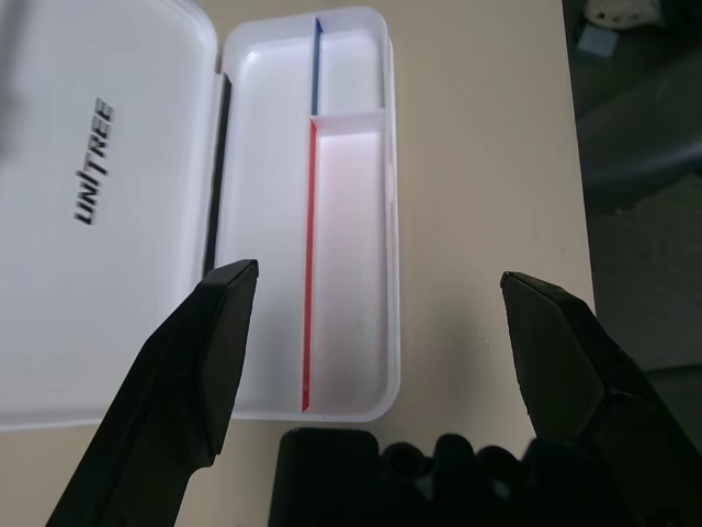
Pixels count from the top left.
**Which object has the greater depth, pixel (476, 91) or pixel (541, 477)?**
Pixel (476, 91).

**With pixel (61, 342) as zero, what's the depth of pixel (352, 303)? In mm, please.**
36 millimetres.

**Which of pixel (554, 24) or pixel (618, 159) is the shorter distance from the camera?**
Pixel (554, 24).

**What distance separates pixel (369, 300) from pixel (618, 159)? In mm, please.**
293 millimetres.

**Depth estimate for pixel (369, 300), please. In mm, please.**
187 millimetres.

**Estimate the real-world distance between pixel (476, 91) and pixel (541, 477). In mm, please.**
189 millimetres.

